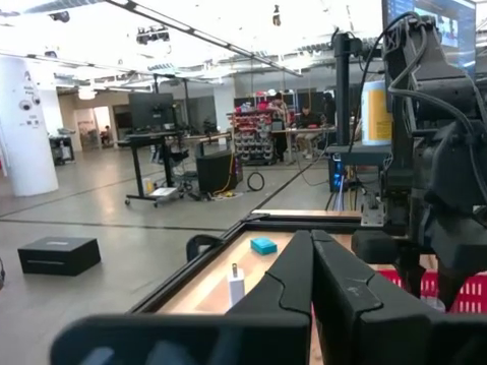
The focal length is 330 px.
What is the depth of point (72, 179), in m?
5.291
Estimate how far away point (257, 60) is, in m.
5.127
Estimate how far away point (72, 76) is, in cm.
511.3
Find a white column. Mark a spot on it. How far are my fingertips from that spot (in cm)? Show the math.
Where the fingertips would meet: at (311, 243), depth ≈ 11.0 cm
White column: at (9, 85), depth ≈ 435.3 cm
Forward = object depth - fingertip depth = 435.3 - 11.0 = 424.3 cm
Right of the fingertips ≈ -363.2 cm
Down from the fingertips ≈ -135.8 cm
Total distance = sqrt(forward^2 + right^2 + down^2) = sqrt(424.3^2 + (-363.2)^2 + (-135.8)^2) = 574.8 cm
